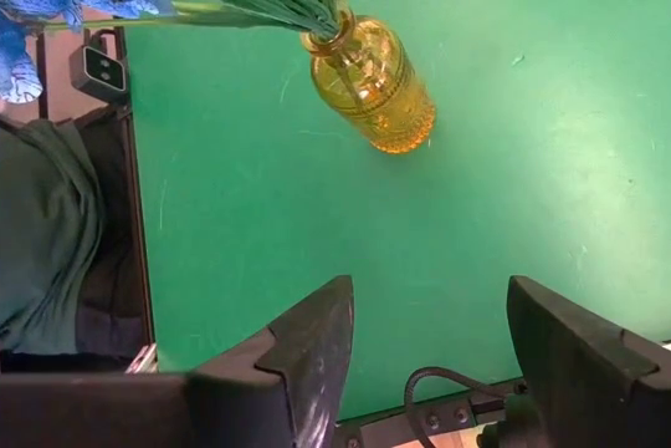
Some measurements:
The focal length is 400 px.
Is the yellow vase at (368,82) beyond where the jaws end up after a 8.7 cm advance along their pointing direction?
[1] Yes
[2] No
[1]
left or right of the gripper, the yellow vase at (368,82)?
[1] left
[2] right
[1]
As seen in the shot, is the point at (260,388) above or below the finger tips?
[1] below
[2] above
[1]
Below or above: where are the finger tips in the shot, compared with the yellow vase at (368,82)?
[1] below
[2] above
[1]
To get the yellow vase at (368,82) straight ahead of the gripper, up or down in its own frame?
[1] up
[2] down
[1]
